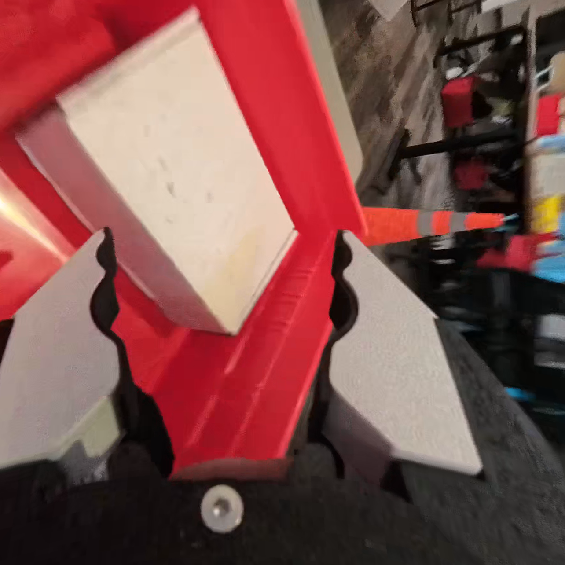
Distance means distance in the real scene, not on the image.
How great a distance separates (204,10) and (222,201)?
105mm

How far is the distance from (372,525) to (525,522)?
0.079 ft

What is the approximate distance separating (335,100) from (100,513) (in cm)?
50.0

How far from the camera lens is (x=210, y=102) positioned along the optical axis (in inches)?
7.69

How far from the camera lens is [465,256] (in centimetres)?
247.5

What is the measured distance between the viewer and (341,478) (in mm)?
79

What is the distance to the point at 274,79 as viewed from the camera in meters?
0.205

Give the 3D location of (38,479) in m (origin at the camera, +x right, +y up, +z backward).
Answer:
(-0.039, -0.031, -0.053)

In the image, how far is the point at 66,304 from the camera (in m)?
0.085

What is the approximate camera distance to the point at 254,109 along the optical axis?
0.224 metres

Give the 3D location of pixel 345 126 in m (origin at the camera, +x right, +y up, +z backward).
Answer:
(0.080, 0.216, -0.490)

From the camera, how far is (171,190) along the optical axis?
17.8 centimetres

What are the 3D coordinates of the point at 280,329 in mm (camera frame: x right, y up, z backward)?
(-4, -29, -238)

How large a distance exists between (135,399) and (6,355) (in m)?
0.030

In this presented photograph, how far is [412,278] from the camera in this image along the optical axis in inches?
123.79

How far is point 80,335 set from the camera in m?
0.077
